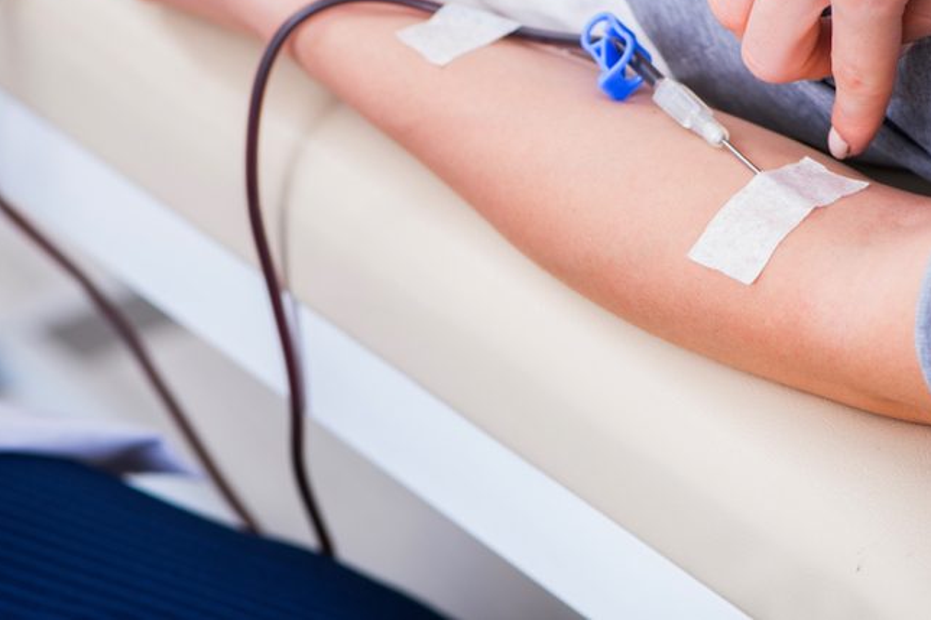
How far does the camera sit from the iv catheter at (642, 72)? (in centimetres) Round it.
72 cm

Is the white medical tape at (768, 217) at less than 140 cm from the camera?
yes

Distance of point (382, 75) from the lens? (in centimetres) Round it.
74 cm

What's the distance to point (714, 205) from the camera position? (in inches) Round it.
27 in

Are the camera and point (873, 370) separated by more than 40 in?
no

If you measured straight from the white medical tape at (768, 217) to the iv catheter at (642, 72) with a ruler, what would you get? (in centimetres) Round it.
8 cm

